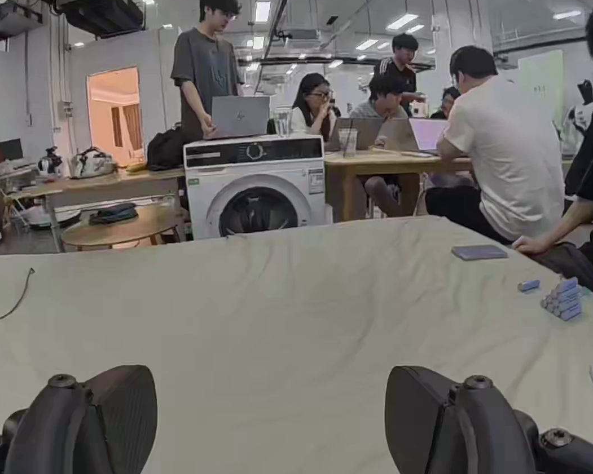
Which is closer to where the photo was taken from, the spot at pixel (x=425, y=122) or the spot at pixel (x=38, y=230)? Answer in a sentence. Of the spot at pixel (x=425, y=122) and the spot at pixel (x=38, y=230), nearest the camera position is the spot at pixel (x=425, y=122).
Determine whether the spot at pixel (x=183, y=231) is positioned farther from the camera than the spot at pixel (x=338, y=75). Nope.
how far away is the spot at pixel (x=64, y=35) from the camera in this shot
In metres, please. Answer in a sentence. By my estimate, the spot at pixel (x=64, y=35) is 4.24 metres from the camera.
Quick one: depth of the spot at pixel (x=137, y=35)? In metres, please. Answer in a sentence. The spot at pixel (x=137, y=35) sits 4.82 metres from the camera.
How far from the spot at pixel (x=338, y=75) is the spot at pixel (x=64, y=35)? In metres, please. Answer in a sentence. Taking depth into account, the spot at pixel (x=64, y=35) and the spot at pixel (x=338, y=75) are 6.37 metres apart.
